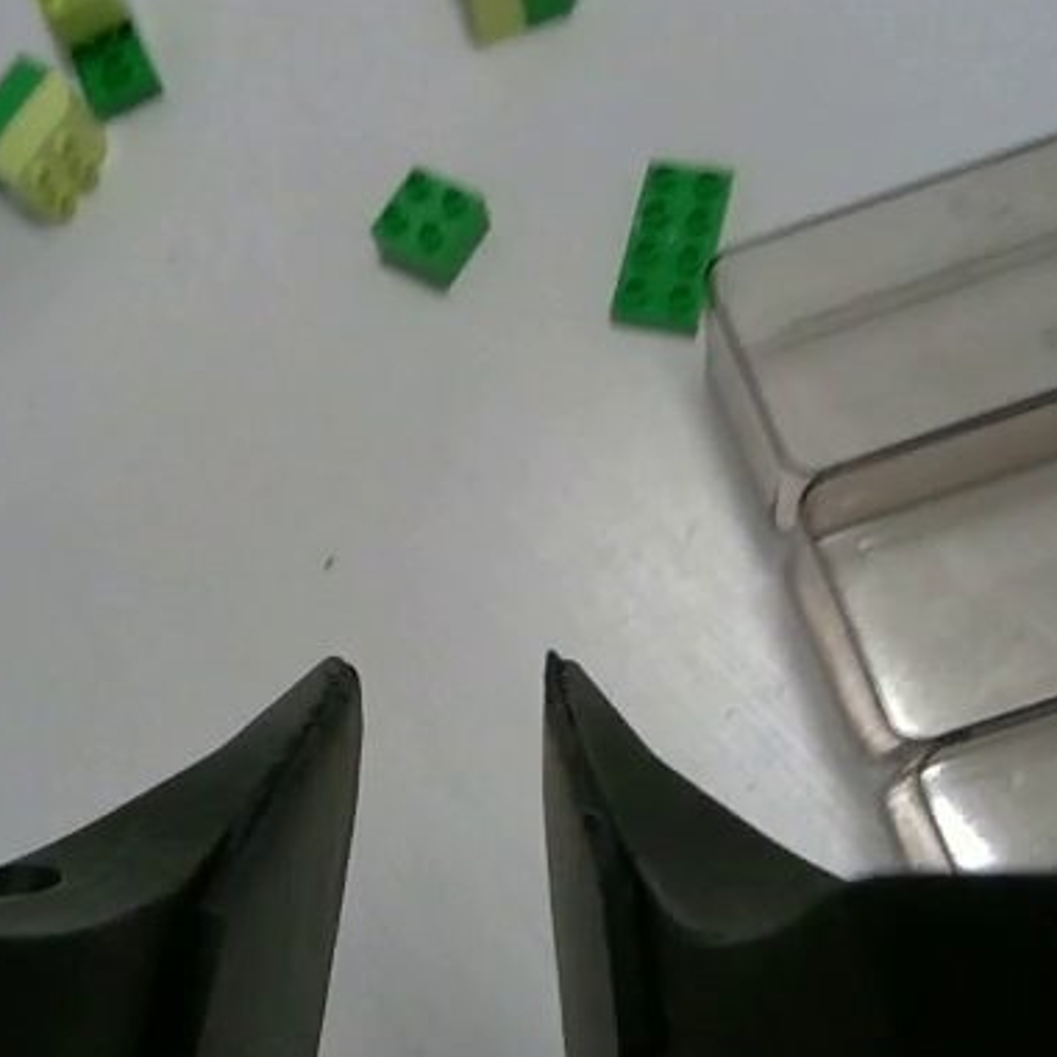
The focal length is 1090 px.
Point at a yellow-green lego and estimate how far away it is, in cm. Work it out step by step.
Pixel: (45, 157)
Edge pixels: (17, 197), (87, 110)
Span in the image = sqrt((87 - 17)**2 + (197 - 110)**2) = 112 px
True span ~ 4.5 cm
Distance from the camera = focal length * true span / span in the image = 1090 * 4.5 / 112 = 43.8 cm
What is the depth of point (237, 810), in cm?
9.1
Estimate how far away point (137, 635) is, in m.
0.393
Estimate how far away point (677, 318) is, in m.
0.383
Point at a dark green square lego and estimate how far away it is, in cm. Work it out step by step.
Pixel: (429, 226)
Edge pixels: (403, 269), (460, 183)
Span in the image = sqrt((460 - 403)**2 + (269 - 183)**2) = 103 px
True span ~ 3.7 cm
Distance from the camera = focal length * true span / span in the image = 1090 * 3.7 / 103 = 39.2 cm
